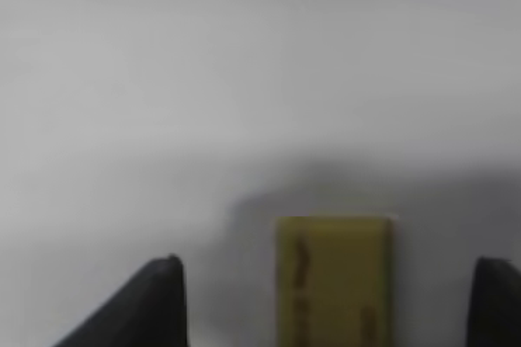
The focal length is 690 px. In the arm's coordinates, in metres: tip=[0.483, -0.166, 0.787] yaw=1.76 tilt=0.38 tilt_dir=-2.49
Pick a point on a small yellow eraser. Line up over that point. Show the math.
Small yellow eraser: pixel (334, 302)
Spot straight below the gripper: (331, 288)
Offset right in the picture: about 0.000 m
Offset up in the picture: about -0.003 m
Picture right, in the arm's axes = (cos(yaw), sin(yaw)) = (cos(1.76), sin(1.76)) = (-0.188, 0.982)
Picture up, in the arm's axes = (-sin(yaw), cos(yaw)) = (-0.982, -0.188)
Move = offset right * picture right + offset up * picture up = 0.000 * (-0.188, 0.982) + (-0.003) * (-0.982, -0.188) = (0.003, 0.001) m
Target = tip + move = (0.483, -0.166) + (0.003, 0.001) = (0.486, -0.165) m
Length of the move = sqrt(0.003^2 + 0.001^2) = 0.003 m
Already lined up (within 0.02 m)? 0.003 < 0.02, so yes
